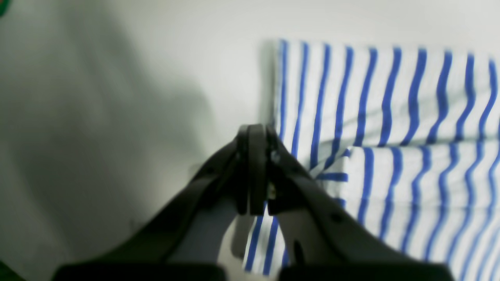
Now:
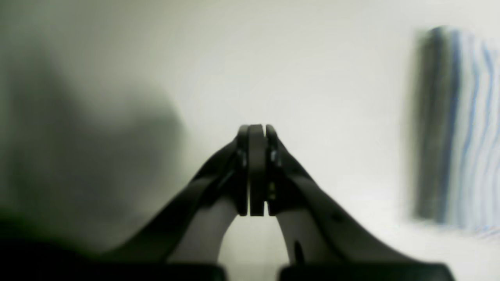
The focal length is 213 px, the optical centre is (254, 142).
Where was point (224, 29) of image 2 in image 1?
[206, 109]
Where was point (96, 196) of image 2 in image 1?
out of view
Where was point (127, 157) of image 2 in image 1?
hidden
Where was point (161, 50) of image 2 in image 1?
[147, 143]
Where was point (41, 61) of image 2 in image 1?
[46, 168]
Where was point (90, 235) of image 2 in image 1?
out of view
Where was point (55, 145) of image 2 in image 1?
[77, 244]
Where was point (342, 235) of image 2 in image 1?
on the gripper
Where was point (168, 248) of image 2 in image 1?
on the gripper
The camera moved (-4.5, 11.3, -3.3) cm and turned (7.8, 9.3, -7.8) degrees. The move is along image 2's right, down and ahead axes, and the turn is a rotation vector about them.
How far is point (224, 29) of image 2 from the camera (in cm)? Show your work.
Same point in image 1: (206, 109)
Lens distortion: small
With the camera's turn undone = (206, 109) rotated by (-7.8, -9.3, 7.8) degrees = (172, 129)
Disparity in y = 129 − 29 = 100 px
Pixels from centre = 129 − 142 = -13 px
Depth = (focal length × move down − pixels from centre × move ahead) / disparity = (213 × 11.3 − (-13) × (-3.3)) / 100 = (2406.9 − 42.9) / 100 = 2364 / 100 = 23.6 cm
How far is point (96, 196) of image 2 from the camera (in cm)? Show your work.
Same point in image 1: out of view, so can't triangulate
Depth by eye ≈ 21.6 cm
